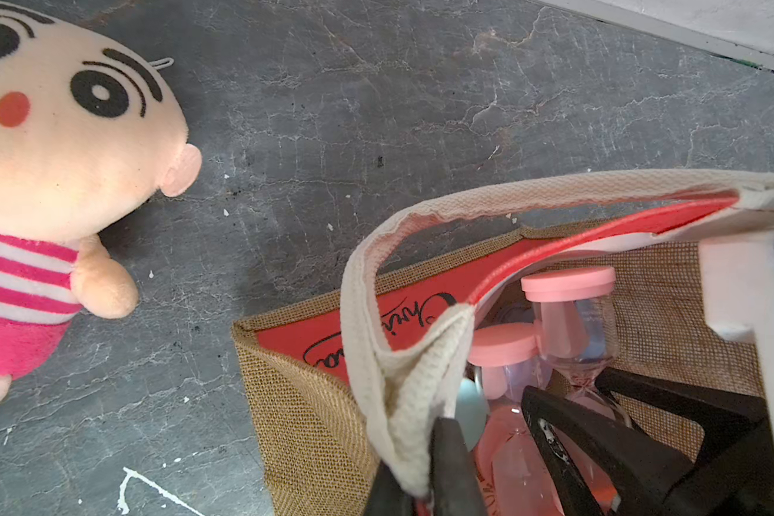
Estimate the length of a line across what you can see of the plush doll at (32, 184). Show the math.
Physical size ≈ 16.5 cm
Edge pixels: (32, 10), (32, 370)
Size in pixels = 370 - 10 = 360 px
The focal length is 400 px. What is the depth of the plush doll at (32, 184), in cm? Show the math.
Depth = focal length × physical size / size in pixels = 400 × 16.5 / 360 = 18.3 cm
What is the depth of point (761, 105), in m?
0.538
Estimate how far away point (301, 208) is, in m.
0.296
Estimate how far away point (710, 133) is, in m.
0.490
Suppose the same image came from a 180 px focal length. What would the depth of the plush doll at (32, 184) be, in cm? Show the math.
Depth = focal length × physical size / size in pixels = 180 × 16.5 / 360 = 8.2 cm
